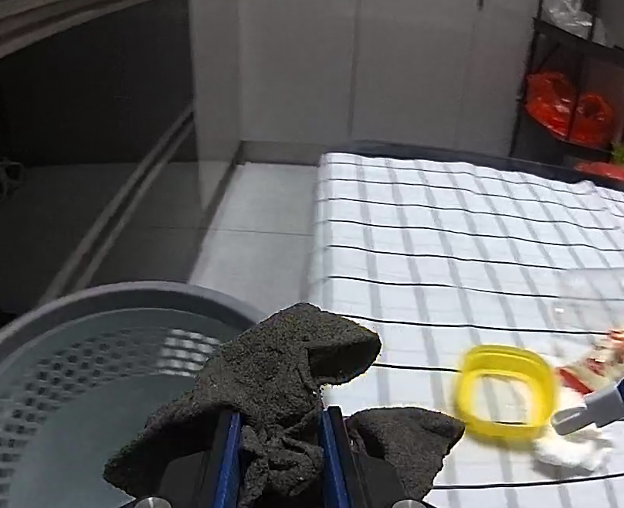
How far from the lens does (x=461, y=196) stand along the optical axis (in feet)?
1.791

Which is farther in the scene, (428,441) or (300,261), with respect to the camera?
(300,261)

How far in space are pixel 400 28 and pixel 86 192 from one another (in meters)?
1.109

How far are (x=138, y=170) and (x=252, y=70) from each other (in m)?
0.838

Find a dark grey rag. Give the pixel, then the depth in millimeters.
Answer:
[280,402], 116 millimeters

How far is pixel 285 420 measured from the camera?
0.379 feet

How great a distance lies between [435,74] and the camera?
4.460 ft

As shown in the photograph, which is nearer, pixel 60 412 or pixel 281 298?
pixel 60 412

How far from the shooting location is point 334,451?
0.096m

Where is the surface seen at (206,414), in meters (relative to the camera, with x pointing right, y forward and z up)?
(-0.027, 0.115, -0.041)

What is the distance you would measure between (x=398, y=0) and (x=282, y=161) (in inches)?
25.84

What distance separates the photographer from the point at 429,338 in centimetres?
35.0

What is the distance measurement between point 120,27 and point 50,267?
33.7 cm

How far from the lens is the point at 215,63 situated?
42.39 inches

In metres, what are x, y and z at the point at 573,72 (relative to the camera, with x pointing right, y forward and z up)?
(0.771, 1.173, 0.549)

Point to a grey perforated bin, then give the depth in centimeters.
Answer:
(32,402), 31.7 centimeters

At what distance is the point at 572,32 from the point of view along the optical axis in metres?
0.975

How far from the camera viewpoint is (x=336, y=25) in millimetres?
1296

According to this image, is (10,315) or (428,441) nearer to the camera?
(428,441)
